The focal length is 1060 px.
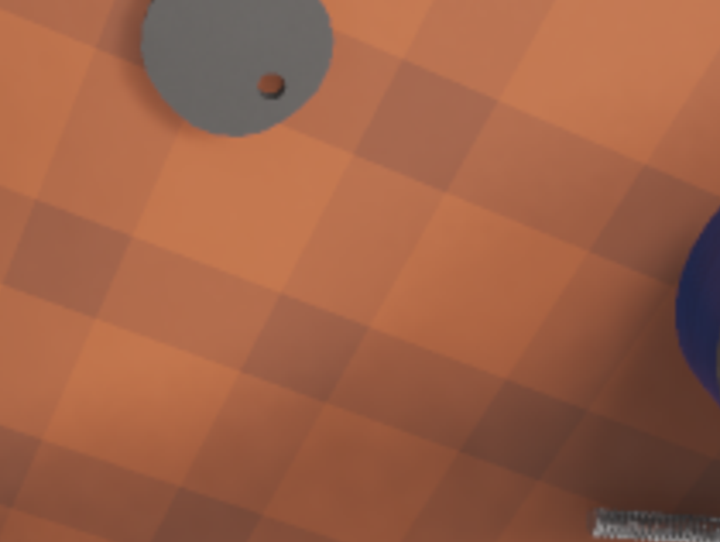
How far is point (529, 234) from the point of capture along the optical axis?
0.561ft

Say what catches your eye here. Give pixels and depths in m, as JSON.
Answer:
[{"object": "bolt", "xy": [684, 526], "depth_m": 0.195}]

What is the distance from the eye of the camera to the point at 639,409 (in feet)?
0.621

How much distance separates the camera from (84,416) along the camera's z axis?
6.85 inches

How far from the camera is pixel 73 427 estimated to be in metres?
0.175

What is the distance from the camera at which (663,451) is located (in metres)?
0.194

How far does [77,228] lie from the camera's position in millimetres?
159

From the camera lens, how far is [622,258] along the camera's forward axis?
0.175 metres

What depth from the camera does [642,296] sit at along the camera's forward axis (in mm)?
179
